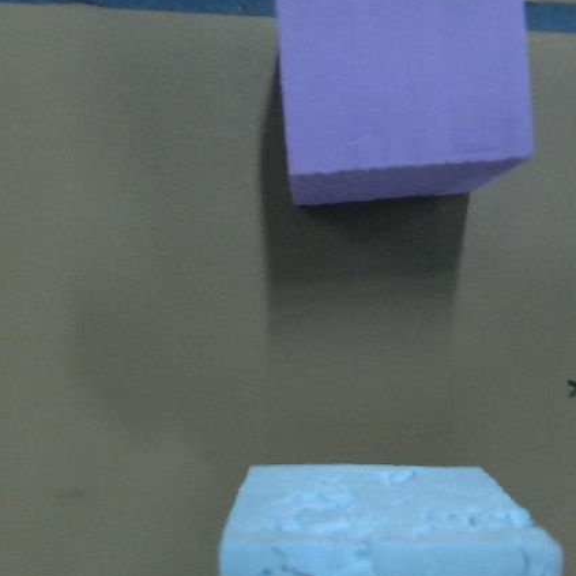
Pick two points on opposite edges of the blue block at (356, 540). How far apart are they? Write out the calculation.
Physical size ~ 5.9 cm
Endpoints: (222, 540), (553, 540)
Size in pixels = 553 - 222 = 331 px
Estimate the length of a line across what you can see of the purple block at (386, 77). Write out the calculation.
Physical size ~ 5.9 cm
Endpoints: (282, 85), (529, 67)
Size in pixels = sqrt((529 - 282)**2 + (85 - 67)**2) = 248 px
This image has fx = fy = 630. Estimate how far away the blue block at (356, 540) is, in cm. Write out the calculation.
Depth = focal length * physical size / size in pixels = 630 * 5.9 / 331 = 11.2 cm
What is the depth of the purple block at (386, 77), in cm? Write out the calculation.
Depth = focal length * physical size / size in pixels = 630 * 5.9 / 248 = 15.0 cm
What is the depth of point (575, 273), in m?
0.212
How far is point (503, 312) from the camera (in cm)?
21.2
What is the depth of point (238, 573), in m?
0.109
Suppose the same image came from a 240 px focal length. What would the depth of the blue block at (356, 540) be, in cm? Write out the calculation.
Depth = focal length * physical size / size in pixels = 240 * 5.9 / 331 = 4.3 cm
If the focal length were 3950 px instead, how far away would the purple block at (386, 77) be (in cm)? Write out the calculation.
Depth = focal length * physical size / size in pixels = 3950 * 5.9 / 248 = 94.0 cm
